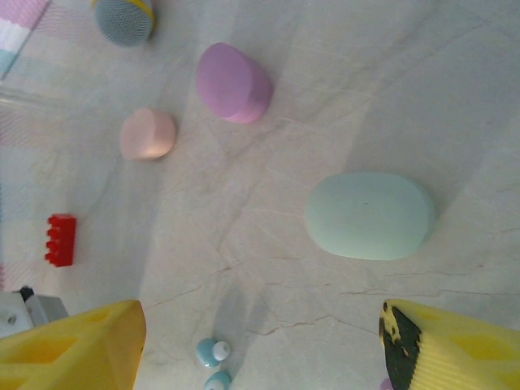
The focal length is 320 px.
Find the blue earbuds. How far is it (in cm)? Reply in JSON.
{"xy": [214, 358], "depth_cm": 22.8}
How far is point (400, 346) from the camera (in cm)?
8.1
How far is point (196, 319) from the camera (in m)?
0.26
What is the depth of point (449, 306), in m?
0.15
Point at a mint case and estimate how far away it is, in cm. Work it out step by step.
Pixel: (369, 215)
Opposite edges: (368, 259), (371, 172)
Apparent span = √((371 - 368)² + (259 - 172)²) = 87 px
Real span ≈ 4.0 cm
Distance from the camera = focal length × real span / apparent span = 320 × 4.0 / 87 = 14.7 cm
